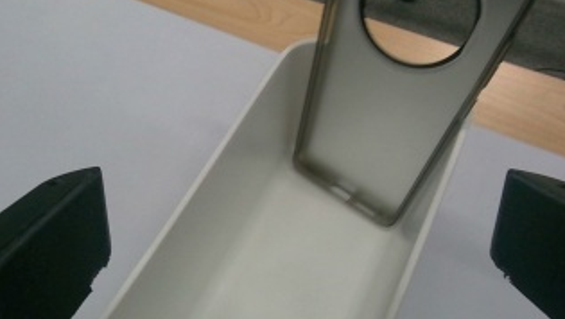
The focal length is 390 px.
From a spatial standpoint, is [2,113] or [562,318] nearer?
[562,318]

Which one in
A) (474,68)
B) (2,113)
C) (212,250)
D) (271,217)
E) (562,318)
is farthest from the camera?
(2,113)

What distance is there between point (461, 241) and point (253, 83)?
0.635 ft

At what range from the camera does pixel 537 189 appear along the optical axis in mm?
82

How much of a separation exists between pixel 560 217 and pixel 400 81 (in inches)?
4.94

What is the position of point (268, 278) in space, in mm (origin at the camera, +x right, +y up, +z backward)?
(-9, -73, -240)

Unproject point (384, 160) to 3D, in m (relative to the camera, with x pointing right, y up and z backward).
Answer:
(0.059, 0.000, -0.229)

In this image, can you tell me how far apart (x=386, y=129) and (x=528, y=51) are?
1276 millimetres

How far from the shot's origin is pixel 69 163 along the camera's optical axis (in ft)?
0.941

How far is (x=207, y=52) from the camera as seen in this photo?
1.129ft

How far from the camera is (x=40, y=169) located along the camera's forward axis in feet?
0.934

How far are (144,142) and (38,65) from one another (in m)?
0.143

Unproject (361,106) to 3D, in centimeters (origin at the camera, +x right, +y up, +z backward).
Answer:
(4.3, 2.9, -21.6)

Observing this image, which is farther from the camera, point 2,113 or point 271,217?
point 2,113

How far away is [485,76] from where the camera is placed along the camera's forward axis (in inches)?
6.55

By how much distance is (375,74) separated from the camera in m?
0.199

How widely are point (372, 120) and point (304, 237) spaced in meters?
0.087

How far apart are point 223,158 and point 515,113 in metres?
0.265

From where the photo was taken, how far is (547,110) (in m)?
0.331

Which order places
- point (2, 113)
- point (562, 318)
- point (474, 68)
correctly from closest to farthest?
point (562, 318)
point (474, 68)
point (2, 113)

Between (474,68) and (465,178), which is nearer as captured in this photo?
(474,68)

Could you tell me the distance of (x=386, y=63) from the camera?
0.630 feet

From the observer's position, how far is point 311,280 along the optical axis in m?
0.239
